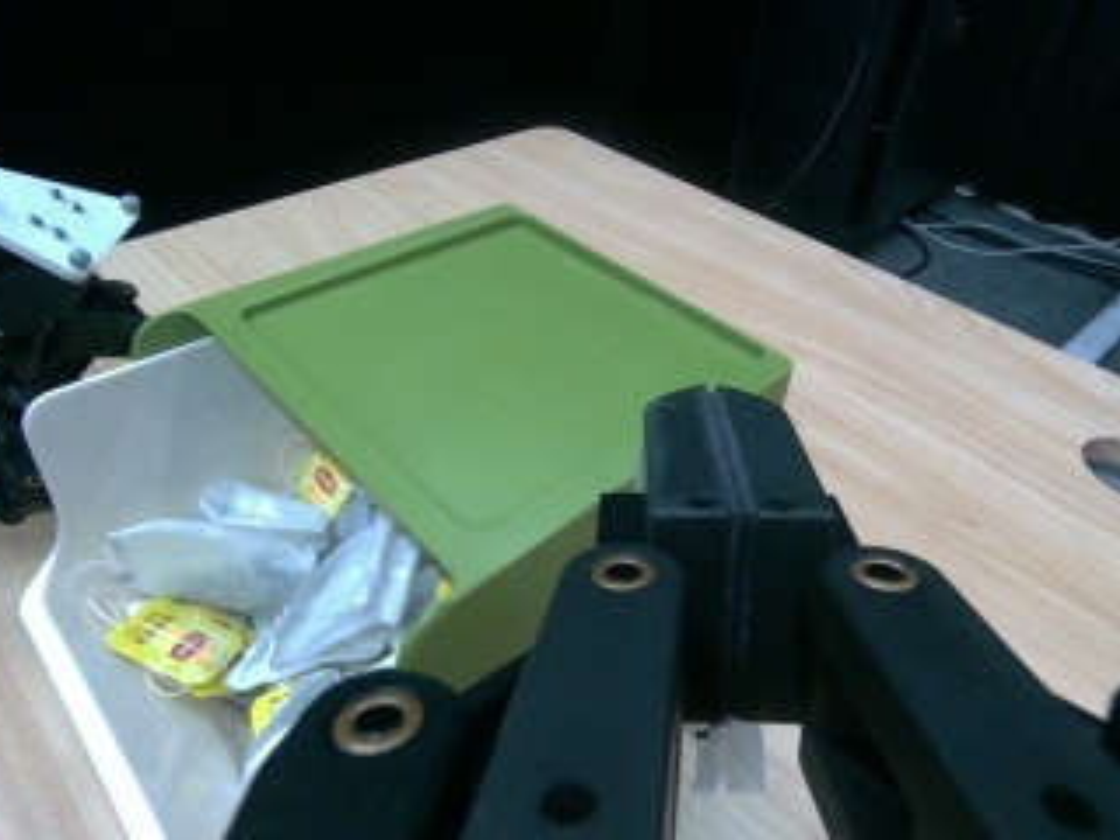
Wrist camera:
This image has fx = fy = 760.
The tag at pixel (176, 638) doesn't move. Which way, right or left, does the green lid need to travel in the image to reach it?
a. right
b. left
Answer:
b
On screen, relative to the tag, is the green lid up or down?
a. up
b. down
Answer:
a
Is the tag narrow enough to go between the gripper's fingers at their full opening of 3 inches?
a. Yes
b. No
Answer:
a
